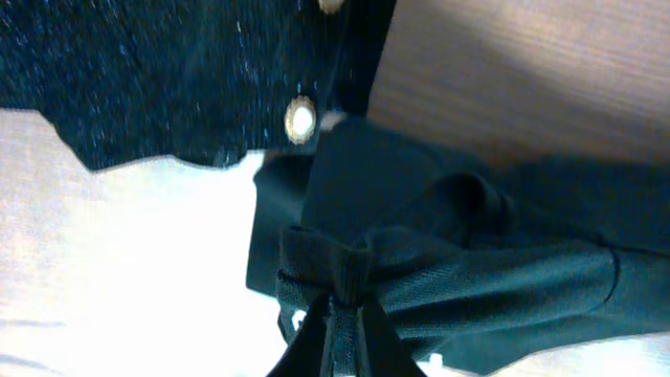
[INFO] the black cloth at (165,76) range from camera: 7.6 inches
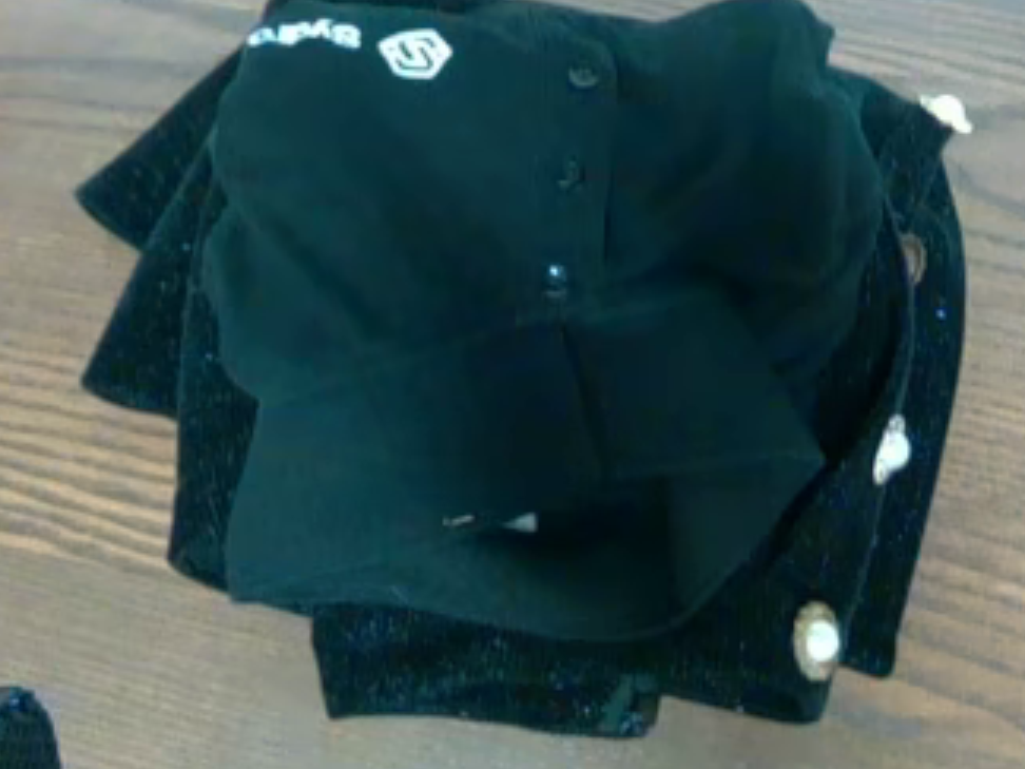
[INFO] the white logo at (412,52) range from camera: 13.9 inches
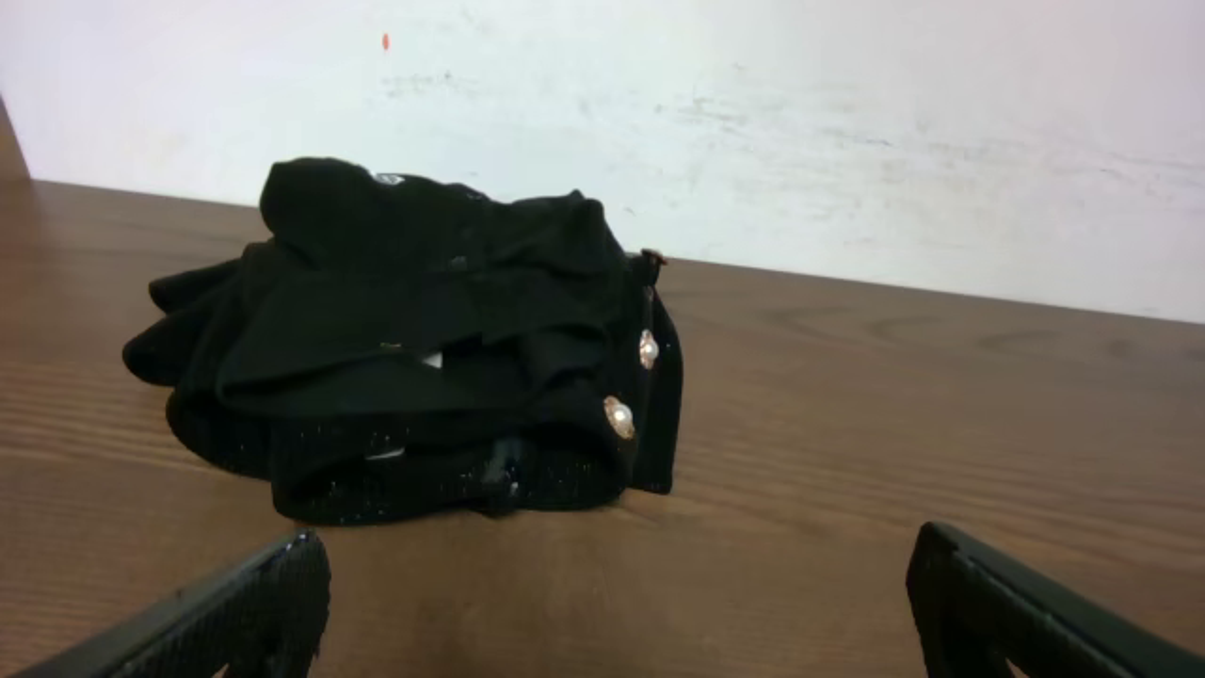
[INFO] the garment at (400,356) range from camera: 11.8 inches
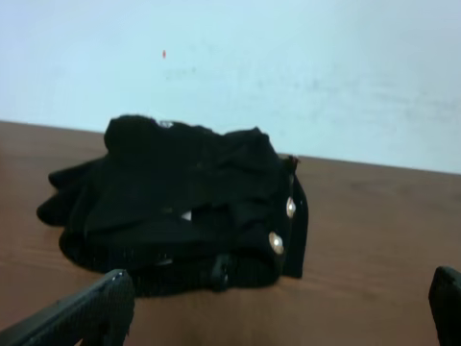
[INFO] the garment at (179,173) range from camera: 14.5 inches
